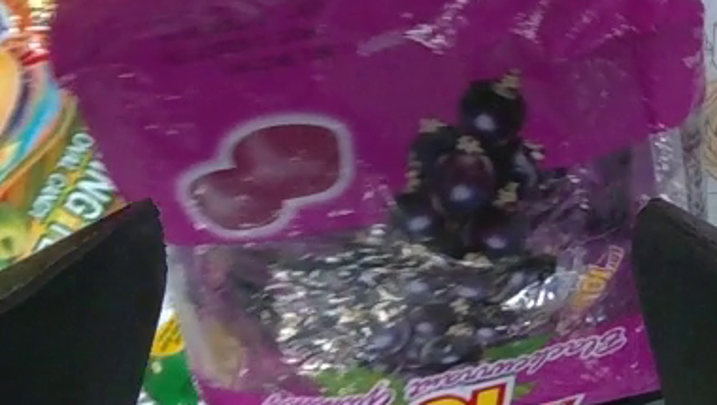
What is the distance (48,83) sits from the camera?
0.752ft

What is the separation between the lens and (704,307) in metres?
0.113

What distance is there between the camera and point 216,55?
0.516 ft

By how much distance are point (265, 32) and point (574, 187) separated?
75mm

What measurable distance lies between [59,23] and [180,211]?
4.6cm

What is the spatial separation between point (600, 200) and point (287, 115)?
7.3 cm

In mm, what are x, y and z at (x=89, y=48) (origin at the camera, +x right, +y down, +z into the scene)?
(-53, -31, 162)

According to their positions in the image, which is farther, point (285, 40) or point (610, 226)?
point (610, 226)

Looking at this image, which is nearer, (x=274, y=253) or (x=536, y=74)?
(x=536, y=74)

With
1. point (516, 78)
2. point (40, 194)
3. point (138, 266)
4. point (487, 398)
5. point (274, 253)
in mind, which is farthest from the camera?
point (40, 194)

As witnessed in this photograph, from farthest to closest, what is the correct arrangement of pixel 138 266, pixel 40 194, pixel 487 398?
pixel 40 194, pixel 487 398, pixel 138 266

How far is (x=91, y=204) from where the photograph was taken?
0.248 metres

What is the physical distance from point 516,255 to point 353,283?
37 millimetres

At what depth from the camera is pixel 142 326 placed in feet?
0.461

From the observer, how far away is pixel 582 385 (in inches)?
8.49

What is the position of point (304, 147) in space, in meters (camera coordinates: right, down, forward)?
(-0.011, -0.011, 0.165)

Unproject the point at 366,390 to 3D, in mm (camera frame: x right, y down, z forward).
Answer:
(2, 46, 209)

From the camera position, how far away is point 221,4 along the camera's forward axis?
6.09 inches

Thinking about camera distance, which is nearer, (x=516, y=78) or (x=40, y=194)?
(x=516, y=78)

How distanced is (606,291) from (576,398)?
3.8 cm

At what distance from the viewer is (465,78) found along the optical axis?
0.159 m

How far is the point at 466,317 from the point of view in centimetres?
19.5

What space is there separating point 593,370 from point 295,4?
0.407 ft
